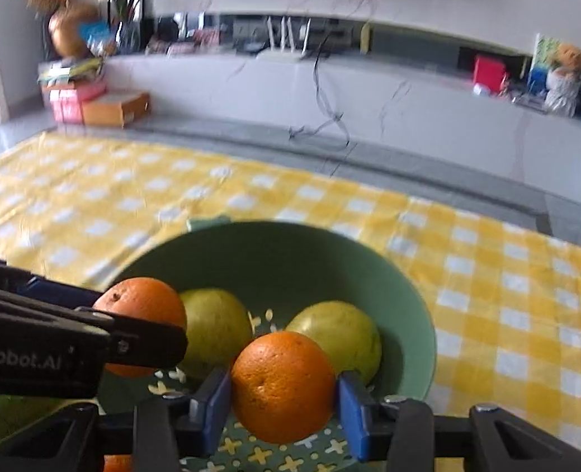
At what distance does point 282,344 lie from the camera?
13.0cm

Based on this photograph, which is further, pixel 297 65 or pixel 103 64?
pixel 103 64

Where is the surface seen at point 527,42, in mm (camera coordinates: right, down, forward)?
(948, -809, 1365)

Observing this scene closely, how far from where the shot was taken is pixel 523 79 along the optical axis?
1.456 meters

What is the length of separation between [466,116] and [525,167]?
30.2 centimetres

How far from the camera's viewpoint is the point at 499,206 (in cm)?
130.1

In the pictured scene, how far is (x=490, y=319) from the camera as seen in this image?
326 millimetres

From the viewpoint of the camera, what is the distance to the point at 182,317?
0.175 meters

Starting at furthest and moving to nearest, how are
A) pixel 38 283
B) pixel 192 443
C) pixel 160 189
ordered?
pixel 160 189, pixel 38 283, pixel 192 443

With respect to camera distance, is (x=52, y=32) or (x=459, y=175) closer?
(x=459, y=175)

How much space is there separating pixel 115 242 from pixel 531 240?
0.461 meters

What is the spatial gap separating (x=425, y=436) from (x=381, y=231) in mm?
364

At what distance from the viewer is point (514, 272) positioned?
1.253 ft

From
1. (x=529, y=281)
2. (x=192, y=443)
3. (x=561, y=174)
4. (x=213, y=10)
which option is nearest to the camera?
(x=192, y=443)

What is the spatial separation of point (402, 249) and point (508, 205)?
3.693 feet

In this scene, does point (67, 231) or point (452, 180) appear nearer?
point (67, 231)

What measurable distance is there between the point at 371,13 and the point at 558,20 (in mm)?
791

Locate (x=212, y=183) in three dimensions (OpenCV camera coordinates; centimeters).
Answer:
(-9.5, -6.5, 50.6)

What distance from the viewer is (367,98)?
155.4cm

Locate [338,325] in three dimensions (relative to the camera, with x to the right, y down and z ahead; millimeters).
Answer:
(28, 52, 243)

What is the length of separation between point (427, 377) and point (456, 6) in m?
1.703

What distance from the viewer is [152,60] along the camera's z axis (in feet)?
5.972

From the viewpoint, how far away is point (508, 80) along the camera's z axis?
4.811 ft
